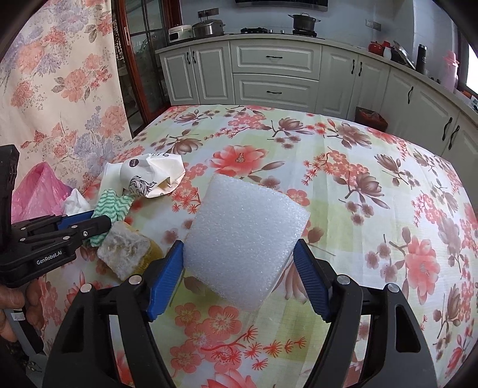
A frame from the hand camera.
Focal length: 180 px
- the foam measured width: 64 mm
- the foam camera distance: 101 mm
